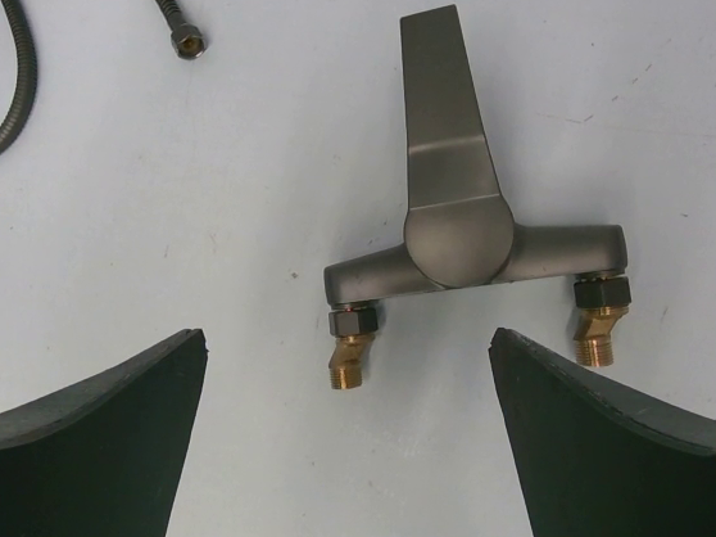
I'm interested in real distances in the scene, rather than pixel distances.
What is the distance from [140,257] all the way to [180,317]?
0.194 feet

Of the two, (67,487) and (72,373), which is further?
(72,373)

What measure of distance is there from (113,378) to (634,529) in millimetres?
98

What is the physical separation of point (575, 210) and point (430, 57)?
14.1 centimetres

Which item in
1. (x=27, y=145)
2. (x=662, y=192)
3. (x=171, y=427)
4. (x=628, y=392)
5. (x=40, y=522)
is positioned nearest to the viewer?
(x=40, y=522)

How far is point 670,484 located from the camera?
0.065 meters

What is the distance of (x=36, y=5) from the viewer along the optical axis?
44.1 centimetres

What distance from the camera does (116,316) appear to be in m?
0.375

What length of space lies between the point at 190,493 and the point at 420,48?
0.313m

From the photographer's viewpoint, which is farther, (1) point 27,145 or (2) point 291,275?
(1) point 27,145

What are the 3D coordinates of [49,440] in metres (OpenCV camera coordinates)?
(-0.046, 0.026, 0.073)

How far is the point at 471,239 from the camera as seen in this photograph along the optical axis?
229mm

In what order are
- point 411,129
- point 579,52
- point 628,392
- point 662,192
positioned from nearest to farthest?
point 628,392 → point 411,129 → point 662,192 → point 579,52

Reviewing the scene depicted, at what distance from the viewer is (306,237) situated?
347 mm

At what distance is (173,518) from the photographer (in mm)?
340

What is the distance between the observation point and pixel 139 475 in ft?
0.335

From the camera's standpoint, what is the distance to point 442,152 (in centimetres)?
22.8

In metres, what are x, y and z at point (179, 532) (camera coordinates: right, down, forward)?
(-0.124, 0.182, 0.338)

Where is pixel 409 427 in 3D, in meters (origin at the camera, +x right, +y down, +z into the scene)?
(0.032, 0.099, 0.311)

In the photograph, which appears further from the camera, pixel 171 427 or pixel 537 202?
pixel 537 202

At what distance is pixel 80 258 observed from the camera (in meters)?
0.391

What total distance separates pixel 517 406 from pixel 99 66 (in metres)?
0.434

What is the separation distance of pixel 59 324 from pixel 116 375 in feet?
1.107
